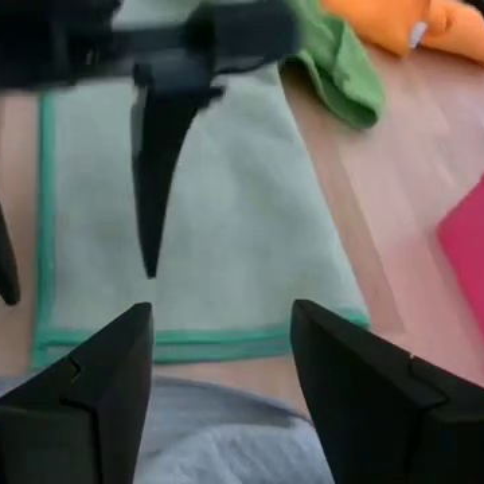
Query: The bright green towel @ column 334, row 58: left or right of the hand?
Result: right
Query: State whether the orange towel @ column 385, row 20 appears left or right of the gripper.
Result: right
Query: Tell me whether the orange towel @ column 385, row 20 is above or below the gripper axis in the wrist view, and how far. (in cm) Leave out the unit. Count down as positive.
Result: -11.0
Query: Tool tip moves 20 cm along its heading. Still short of the bright green towel @ column 334, row 58 afterwards?
Result: Yep.
Query: For the bright green towel @ column 334, row 58, give the up-or-down offset from the gripper's boresight in the wrist image. (in cm) Leave out the unit. Count down as positive.
Result: -7.3
Query: How far does the hand have to reach forward to get level with the orange towel @ column 385, row 20? (in cm) Leave out the unit.
Result: 36.1
